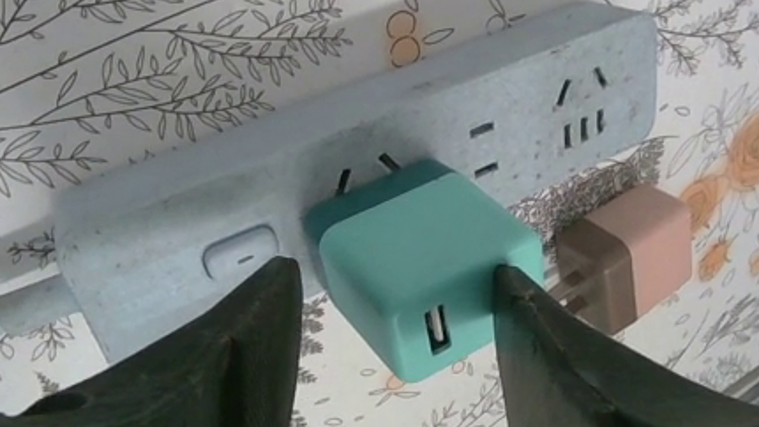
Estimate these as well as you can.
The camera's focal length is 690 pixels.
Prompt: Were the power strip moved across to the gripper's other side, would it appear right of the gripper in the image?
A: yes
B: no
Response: A

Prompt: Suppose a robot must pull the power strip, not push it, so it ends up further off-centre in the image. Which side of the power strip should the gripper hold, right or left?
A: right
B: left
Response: B

